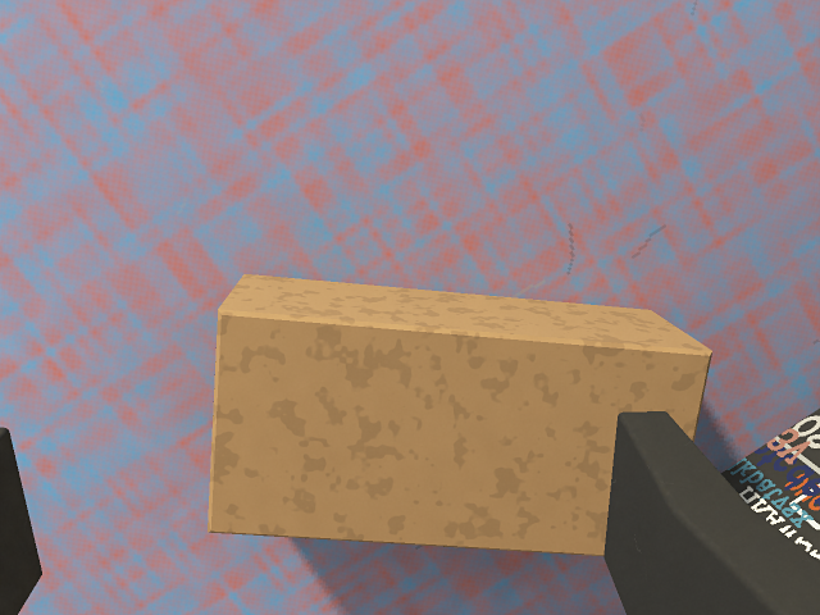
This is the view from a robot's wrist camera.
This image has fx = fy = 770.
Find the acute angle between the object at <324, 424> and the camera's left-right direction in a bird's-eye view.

6°

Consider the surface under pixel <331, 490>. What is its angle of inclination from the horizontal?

0°

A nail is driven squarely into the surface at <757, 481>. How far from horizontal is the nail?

0°

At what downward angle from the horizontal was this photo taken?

76°

